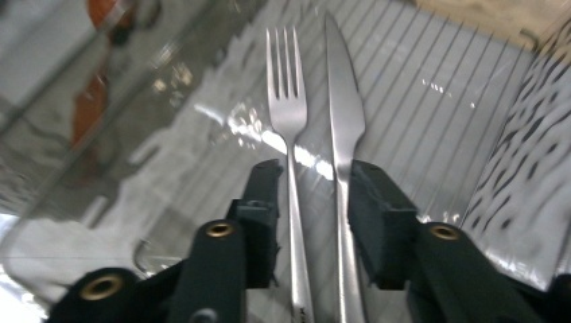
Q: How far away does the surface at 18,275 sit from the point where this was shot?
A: 6.6 in
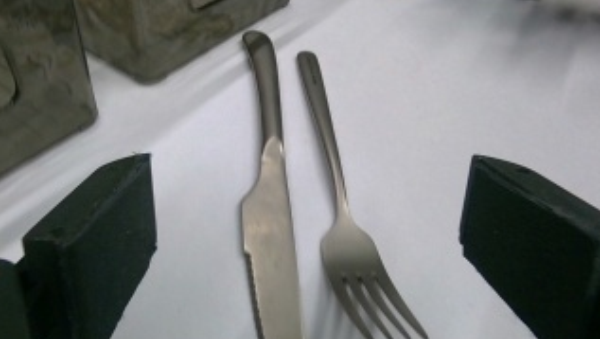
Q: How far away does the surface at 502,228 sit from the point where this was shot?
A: 3.4 in
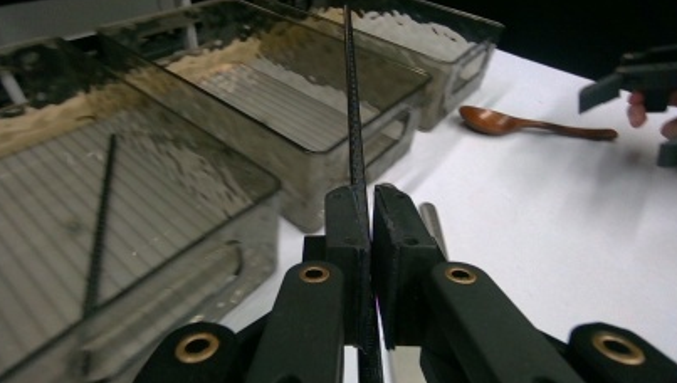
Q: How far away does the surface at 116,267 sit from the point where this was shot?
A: 9.2 in
